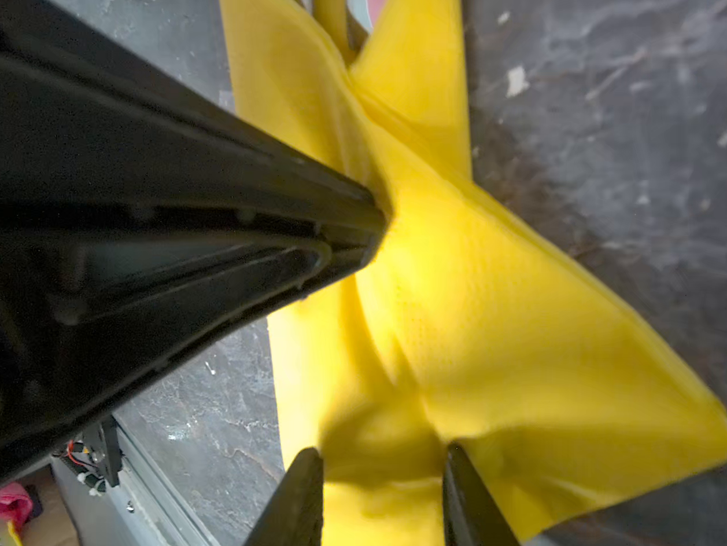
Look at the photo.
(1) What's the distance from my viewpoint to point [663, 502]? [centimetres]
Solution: 7.2cm
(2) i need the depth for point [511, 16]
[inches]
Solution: 2.7in
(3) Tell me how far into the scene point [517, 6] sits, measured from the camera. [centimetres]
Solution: 6.7cm
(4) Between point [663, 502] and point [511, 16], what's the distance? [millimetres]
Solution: 89mm
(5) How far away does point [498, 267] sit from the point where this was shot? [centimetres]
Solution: 7.7cm
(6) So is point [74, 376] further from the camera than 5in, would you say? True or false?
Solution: false
